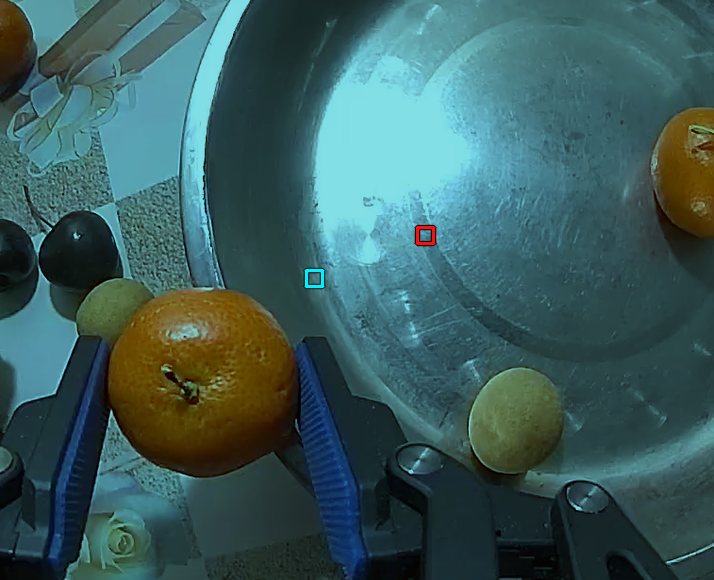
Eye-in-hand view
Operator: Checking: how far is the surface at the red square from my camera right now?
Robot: Around 6.8 inches.
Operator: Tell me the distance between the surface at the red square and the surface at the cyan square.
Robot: Close to 1.4 inches.
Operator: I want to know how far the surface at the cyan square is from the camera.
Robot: Roughly 6.7 inches from the viewpoint.
